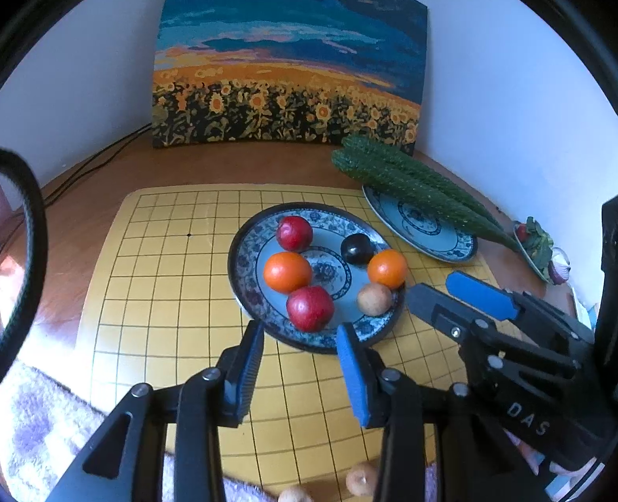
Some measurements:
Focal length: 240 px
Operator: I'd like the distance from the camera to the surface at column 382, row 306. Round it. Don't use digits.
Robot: Seventeen centimetres
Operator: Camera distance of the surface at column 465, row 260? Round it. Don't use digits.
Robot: Twenty-four centimetres
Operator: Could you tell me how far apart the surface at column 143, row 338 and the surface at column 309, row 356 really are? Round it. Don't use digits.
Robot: Twelve centimetres
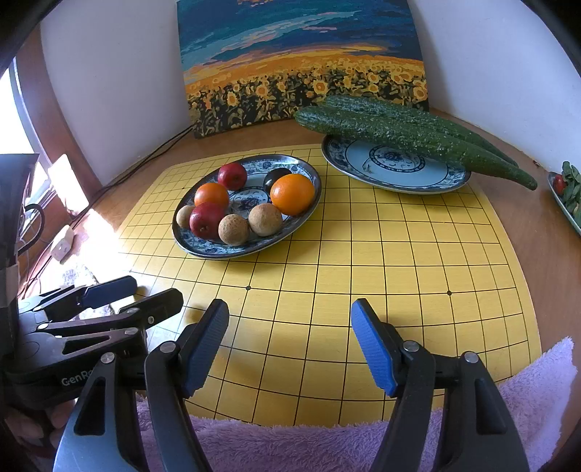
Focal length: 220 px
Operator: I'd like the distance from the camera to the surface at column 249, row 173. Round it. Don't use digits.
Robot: Twenty-five centimetres
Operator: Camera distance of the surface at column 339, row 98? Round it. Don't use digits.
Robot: Twenty-five centimetres
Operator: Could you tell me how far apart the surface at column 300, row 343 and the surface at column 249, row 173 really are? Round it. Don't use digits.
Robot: Nineteen centimetres
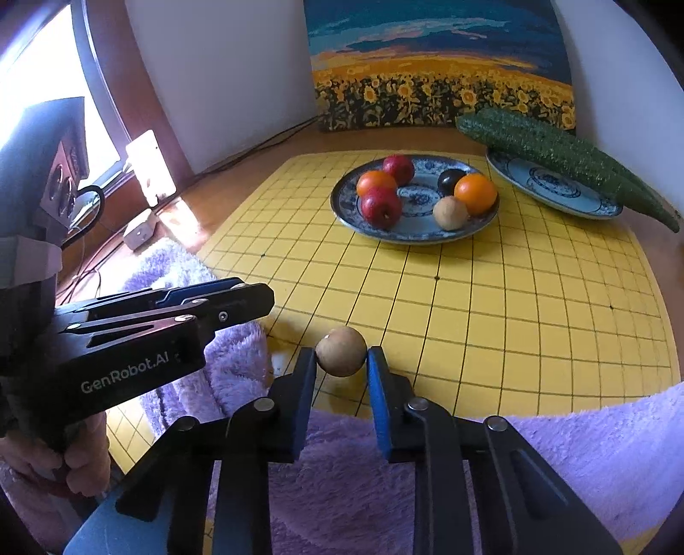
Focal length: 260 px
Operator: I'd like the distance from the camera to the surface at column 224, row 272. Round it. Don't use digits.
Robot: Twenty-two centimetres
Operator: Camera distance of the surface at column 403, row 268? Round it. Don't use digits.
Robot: Eighteen centimetres
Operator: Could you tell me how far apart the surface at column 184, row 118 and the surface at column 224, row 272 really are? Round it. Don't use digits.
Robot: Forty-four centimetres
